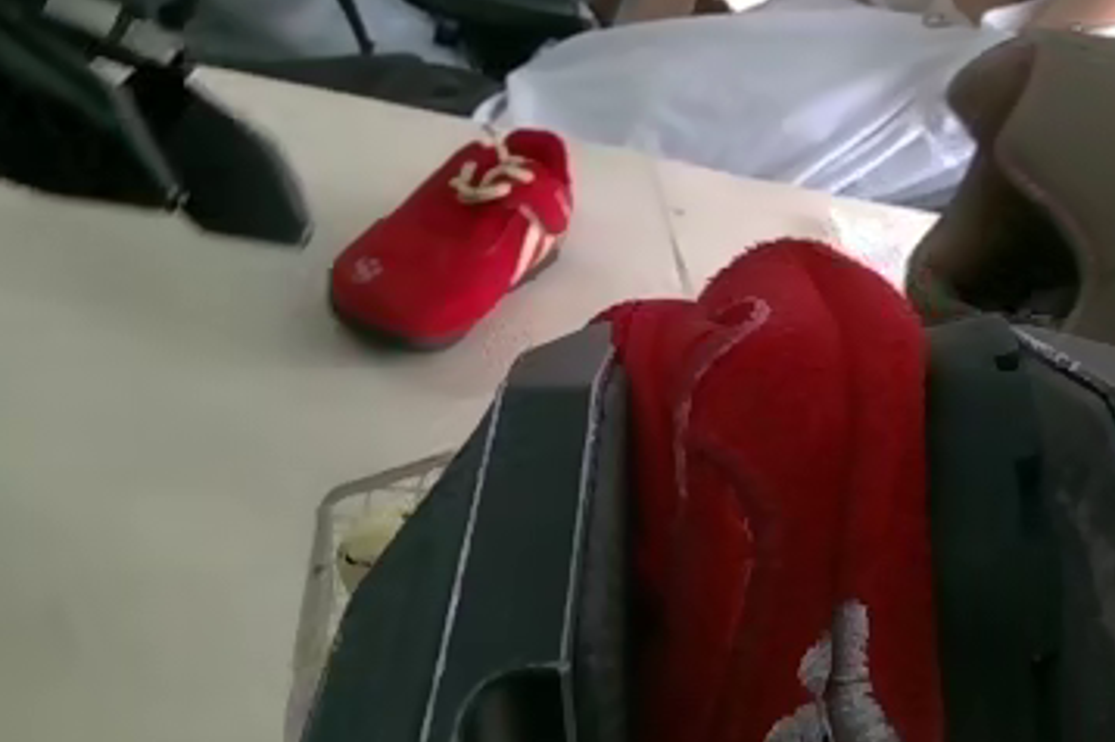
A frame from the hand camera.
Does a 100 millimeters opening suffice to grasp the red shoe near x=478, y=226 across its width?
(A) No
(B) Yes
B

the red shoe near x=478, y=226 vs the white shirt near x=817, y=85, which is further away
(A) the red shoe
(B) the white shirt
B

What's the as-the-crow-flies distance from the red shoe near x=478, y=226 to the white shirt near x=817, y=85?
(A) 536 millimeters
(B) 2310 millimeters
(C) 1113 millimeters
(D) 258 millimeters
A

